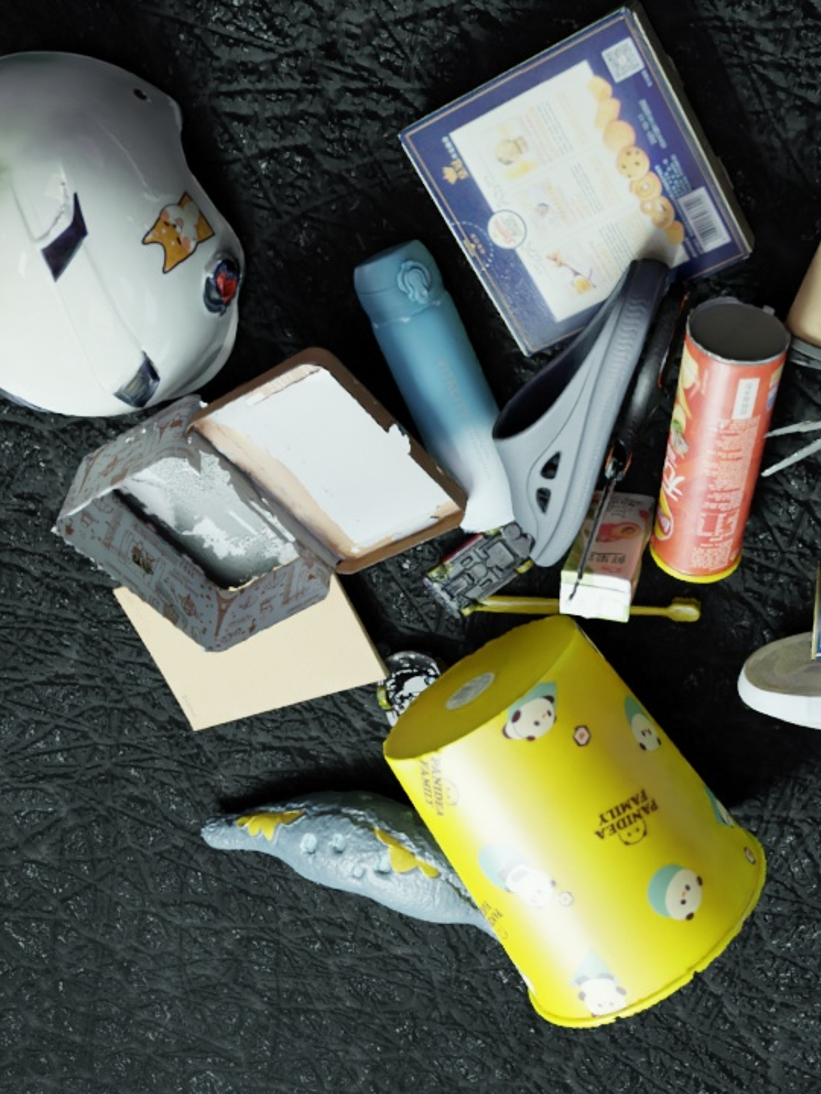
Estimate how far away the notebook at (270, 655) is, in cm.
120.0
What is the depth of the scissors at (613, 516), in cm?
95.1
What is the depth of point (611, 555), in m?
1.026
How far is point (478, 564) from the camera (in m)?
1.110
